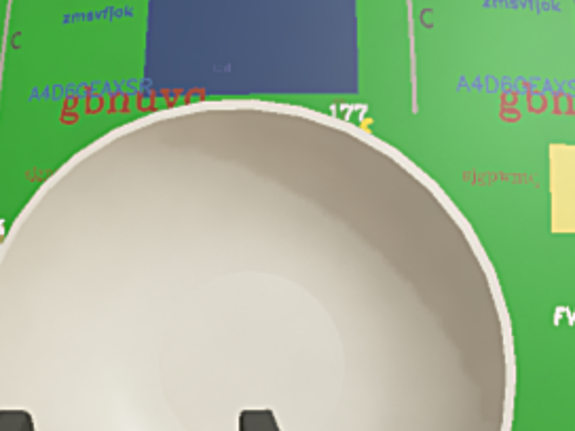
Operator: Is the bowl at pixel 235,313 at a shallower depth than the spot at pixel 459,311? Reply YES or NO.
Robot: NO.
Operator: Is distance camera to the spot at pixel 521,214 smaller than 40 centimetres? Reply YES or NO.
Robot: YES.
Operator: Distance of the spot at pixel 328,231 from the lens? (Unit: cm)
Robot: About 23.1 centimetres.
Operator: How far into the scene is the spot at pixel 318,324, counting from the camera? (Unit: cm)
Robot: Roughly 23.8 centimetres from the viewpoint.
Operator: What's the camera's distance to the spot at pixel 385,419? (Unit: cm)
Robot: I'd estimate 22.5 centimetres.
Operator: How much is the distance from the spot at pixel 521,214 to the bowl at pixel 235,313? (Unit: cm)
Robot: I'd say 12.1 centimetres.
